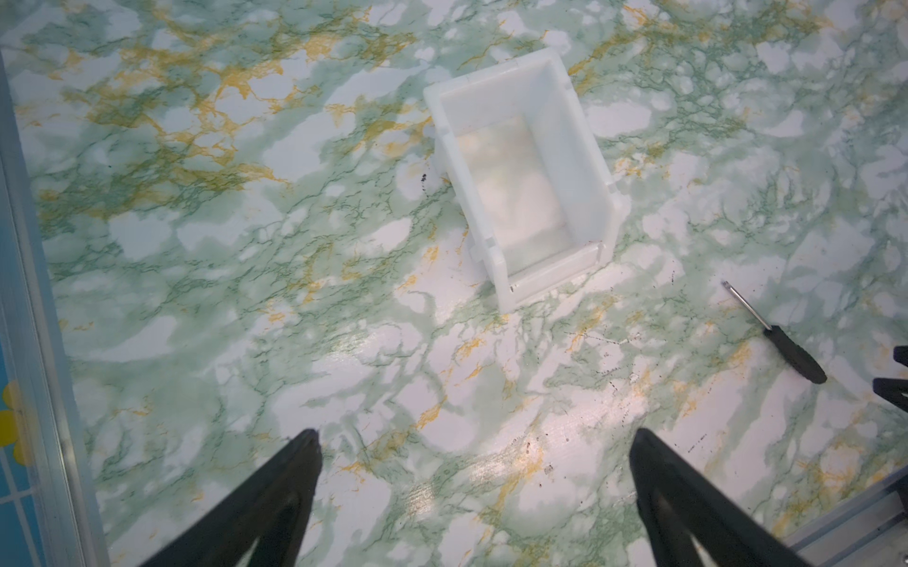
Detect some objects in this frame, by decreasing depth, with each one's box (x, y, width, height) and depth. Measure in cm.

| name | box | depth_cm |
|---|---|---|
| black screwdriver | [722, 281, 105, 103] | 34.9 |
| white plastic bin | [424, 49, 195, 264] | 33.4 |

